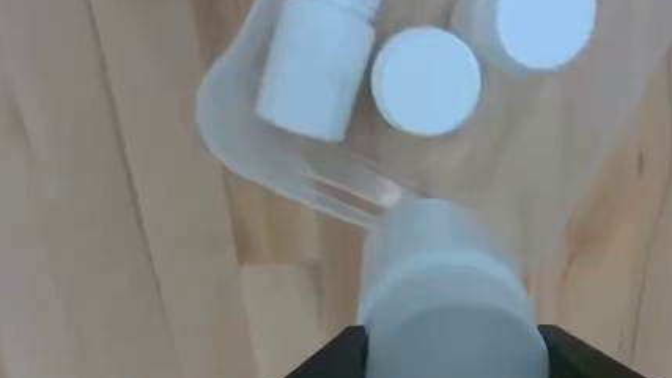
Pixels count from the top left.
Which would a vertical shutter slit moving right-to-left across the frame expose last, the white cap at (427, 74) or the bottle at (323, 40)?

The bottle

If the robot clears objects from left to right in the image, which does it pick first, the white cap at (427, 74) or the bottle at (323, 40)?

The bottle

